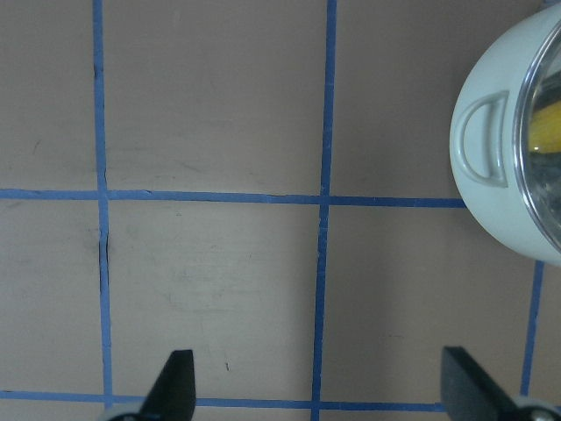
up or down, end-effector frame, gripper line to the lid at pixel (x=535, y=98), how far

0.125 m up

On which side, left or right, of the fingers is the lid at pixel (x=535, y=98)?

Right

What is the forward (approach-axis) distance from the jaw tips to the lid at pixel (x=535, y=98)?

Around 0.145 m

